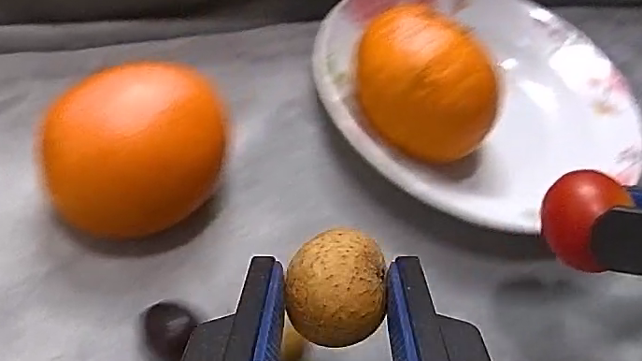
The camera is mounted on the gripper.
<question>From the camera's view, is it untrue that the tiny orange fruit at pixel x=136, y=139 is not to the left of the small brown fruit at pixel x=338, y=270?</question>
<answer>Yes</answer>
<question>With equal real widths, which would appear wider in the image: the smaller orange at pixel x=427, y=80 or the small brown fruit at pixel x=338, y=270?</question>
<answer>The small brown fruit</answer>
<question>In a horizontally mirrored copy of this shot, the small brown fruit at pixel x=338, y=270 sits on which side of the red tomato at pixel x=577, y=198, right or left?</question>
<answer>Right</answer>
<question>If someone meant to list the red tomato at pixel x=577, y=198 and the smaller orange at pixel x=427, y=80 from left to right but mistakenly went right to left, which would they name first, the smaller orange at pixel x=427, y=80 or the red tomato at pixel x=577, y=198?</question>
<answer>The red tomato</answer>
